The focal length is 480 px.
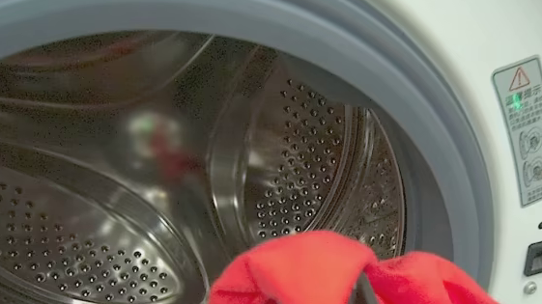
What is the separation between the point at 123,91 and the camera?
452 millimetres

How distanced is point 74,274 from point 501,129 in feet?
1.428

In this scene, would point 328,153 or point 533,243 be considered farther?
point 328,153

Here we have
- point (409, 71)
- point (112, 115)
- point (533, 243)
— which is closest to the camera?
point (409, 71)

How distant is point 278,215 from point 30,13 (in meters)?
0.435

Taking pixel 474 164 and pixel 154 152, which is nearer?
pixel 474 164

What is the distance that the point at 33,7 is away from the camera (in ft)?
0.451

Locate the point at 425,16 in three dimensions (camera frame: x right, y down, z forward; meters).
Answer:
(0.056, -0.050, 0.171)

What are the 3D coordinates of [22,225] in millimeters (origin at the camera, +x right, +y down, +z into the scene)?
(-228, 69, 465)

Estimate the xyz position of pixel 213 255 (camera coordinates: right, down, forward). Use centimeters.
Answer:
(-6.5, 11.8, 54.4)

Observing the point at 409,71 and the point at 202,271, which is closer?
the point at 409,71

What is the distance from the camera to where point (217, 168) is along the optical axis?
20.24 inches

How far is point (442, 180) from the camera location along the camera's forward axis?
7.80 inches

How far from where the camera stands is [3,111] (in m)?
0.434

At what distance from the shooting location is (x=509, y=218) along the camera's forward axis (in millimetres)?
222

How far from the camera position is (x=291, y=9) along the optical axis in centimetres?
15.6

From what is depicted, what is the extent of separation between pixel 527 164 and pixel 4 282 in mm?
458

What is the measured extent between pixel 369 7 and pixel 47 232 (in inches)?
16.27

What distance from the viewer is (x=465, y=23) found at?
6.94 inches

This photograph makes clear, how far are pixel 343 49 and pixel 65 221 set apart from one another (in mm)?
397

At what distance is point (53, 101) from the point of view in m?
0.439

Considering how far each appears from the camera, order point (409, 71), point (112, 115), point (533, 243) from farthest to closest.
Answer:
point (112, 115) → point (533, 243) → point (409, 71)

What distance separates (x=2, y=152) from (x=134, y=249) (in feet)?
0.493
